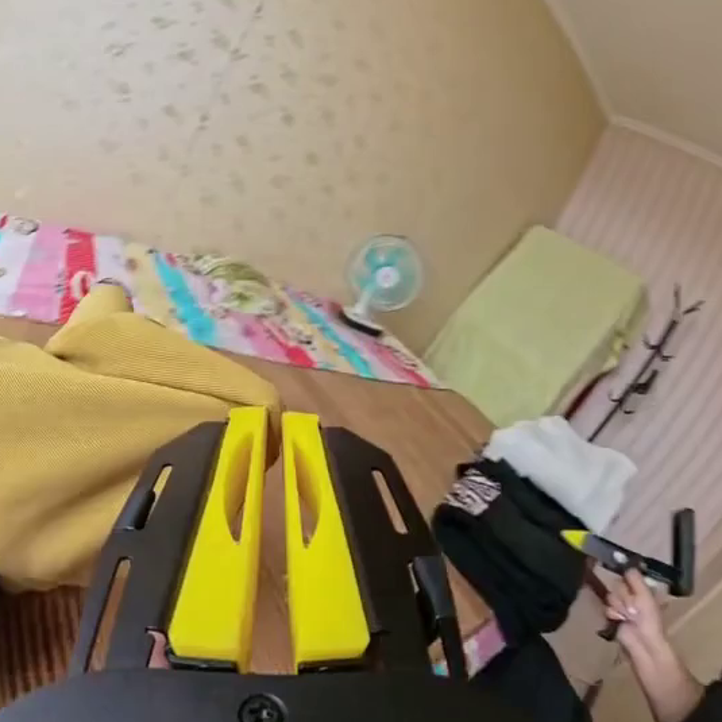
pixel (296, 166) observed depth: 1.40 m.
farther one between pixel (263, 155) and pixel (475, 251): Pixel (475, 251).
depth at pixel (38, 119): 0.79 m.
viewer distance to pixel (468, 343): 2.41 m.
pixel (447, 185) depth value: 1.86 m.
